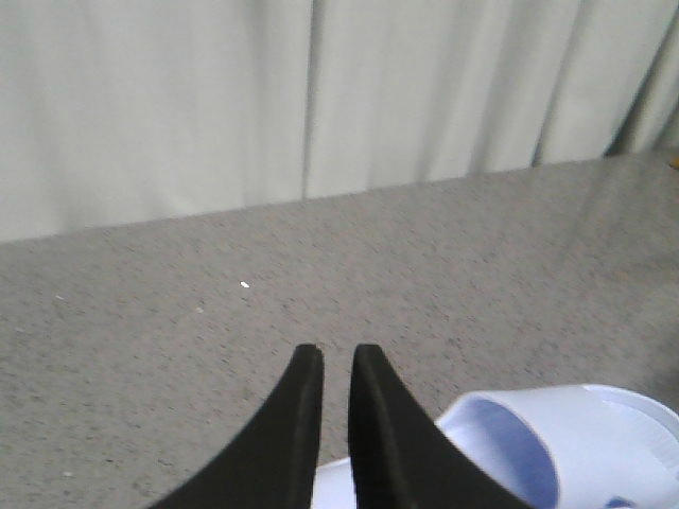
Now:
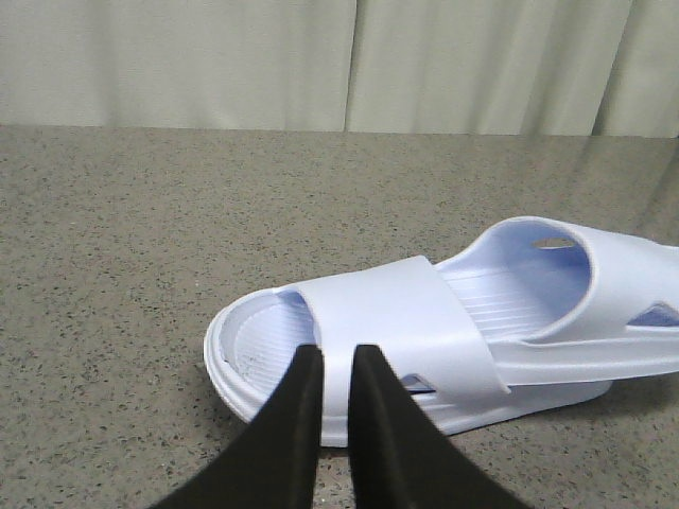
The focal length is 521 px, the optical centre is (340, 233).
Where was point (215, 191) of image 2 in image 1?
[188, 313]
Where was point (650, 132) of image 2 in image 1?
[583, 151]
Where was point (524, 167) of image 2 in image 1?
[475, 222]
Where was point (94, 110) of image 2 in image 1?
[43, 217]
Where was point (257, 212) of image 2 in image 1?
[234, 339]
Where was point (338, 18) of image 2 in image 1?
[293, 99]
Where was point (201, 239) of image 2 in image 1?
[185, 390]
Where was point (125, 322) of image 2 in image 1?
out of view
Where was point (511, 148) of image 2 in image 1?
[461, 196]
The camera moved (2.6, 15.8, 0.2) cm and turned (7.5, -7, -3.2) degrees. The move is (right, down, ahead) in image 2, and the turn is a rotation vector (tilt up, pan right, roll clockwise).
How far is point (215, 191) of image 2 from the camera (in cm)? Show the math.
Match in image 1: (188, 313)
Lens distortion: small
Without the rotation = (188, 313) rotated by (-7.5, 7, 3.2) degrees = (246, 374)
Disparity in y = 374 - 191 = 183 px
Pixels from centre = 374 - 233 = 141 px
Depth = (focal length * move down - pixels from centre * move ahead) / disparity = (521 * 15.8 - 141 * 0.2) / 183 = (8231.8 - 28.2) / 183 = 8203.6 / 183 = 44.8 cm
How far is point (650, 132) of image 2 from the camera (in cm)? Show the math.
Match in image 1: (583, 151)
Lens distortion: small
Without the rotation = (583, 151) rotated by (-7.5, 7, 3.2) degrees = (665, 233)
Disparity in y = 233 - 132 = 101 px
Pixels from centre = 233 - 233 = 0 px
Depth = (focal length * move down - pixels from centre * move ahead) / disparity = (521 * 15.8 - 0 * 0.2) / 101 = (8231.8 - 0) / 101 = 8231.8 / 101 = 81.5 cm
